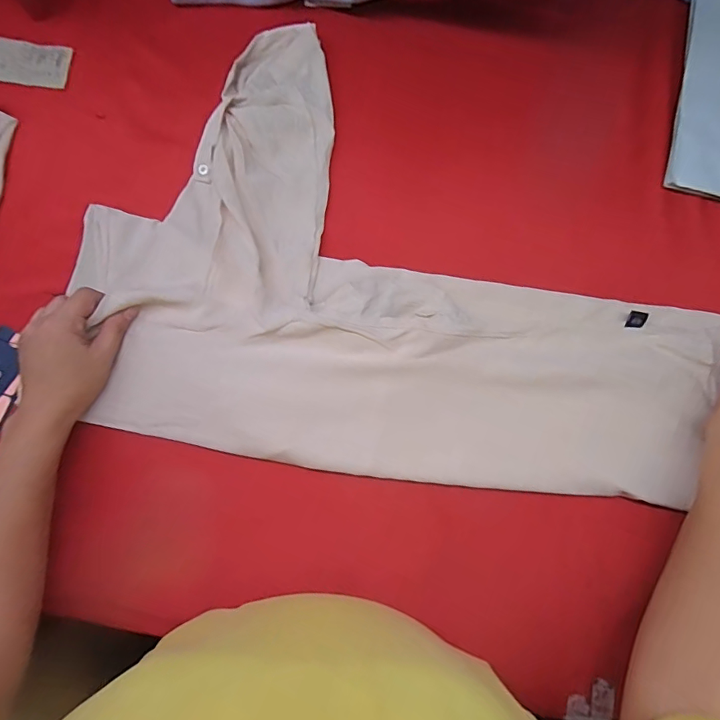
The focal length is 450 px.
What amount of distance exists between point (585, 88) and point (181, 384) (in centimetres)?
53.5

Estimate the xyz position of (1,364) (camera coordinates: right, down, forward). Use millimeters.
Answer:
(-335, 4, 426)

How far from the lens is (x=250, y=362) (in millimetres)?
406

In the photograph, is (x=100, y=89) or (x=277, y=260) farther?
(x=100, y=89)

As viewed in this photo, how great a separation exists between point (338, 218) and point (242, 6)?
0.935 ft

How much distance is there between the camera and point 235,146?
45.8 cm

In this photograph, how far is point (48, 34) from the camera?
50.1 centimetres

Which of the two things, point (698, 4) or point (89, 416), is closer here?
point (89, 416)

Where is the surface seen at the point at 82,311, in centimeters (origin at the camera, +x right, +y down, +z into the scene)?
(-23.9, -4.2, 39.1)

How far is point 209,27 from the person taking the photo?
1.700 ft

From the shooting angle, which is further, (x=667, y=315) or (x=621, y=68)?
(x=621, y=68)

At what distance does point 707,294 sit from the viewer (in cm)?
45.7

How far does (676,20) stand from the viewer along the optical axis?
49.9 cm

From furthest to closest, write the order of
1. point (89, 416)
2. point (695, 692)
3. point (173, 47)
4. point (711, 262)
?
point (173, 47) > point (711, 262) > point (89, 416) > point (695, 692)

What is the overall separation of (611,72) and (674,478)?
44.0 cm

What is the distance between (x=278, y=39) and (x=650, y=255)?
18.10 inches

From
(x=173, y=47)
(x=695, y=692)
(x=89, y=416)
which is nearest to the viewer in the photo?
(x=695, y=692)

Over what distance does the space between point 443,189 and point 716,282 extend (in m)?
0.299

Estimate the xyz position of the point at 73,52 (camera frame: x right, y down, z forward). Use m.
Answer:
(-0.312, -0.335, 0.500)

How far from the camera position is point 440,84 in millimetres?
500

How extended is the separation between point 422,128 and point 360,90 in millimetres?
77

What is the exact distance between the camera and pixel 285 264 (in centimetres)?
43.7

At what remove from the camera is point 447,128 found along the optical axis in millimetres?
504
